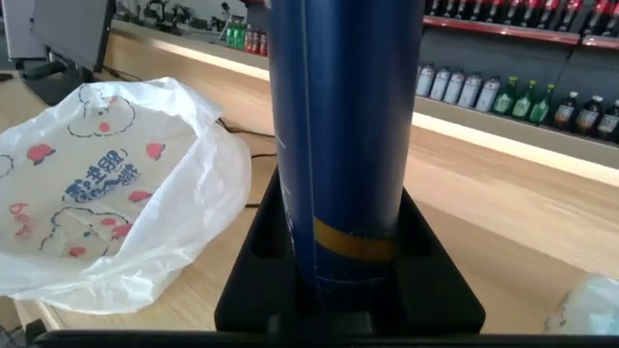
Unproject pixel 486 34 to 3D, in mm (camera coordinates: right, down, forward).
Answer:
(1011, -785, 1788)

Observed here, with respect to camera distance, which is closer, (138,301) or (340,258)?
(340,258)

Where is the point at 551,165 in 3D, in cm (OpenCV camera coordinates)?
(26.4, -0.7, 34.1)

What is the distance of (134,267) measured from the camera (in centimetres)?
28.1

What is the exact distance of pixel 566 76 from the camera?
163.1 cm

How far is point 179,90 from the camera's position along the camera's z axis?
15.55 inches

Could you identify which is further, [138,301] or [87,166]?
[87,166]

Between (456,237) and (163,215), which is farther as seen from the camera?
(456,237)

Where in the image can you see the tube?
(344, 135)

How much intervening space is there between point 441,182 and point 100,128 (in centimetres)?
52.1

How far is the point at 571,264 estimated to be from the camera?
0.437 m

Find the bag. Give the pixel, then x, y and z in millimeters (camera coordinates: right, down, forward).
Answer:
[106,202], at (-275, 41, 429)

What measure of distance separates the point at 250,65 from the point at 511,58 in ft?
5.853

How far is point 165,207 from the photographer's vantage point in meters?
0.290

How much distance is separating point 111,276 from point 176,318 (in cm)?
6.8

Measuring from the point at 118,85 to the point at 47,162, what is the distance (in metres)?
0.135

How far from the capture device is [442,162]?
0.498m

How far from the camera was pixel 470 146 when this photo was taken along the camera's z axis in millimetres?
463

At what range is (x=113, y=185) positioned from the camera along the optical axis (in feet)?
1.488
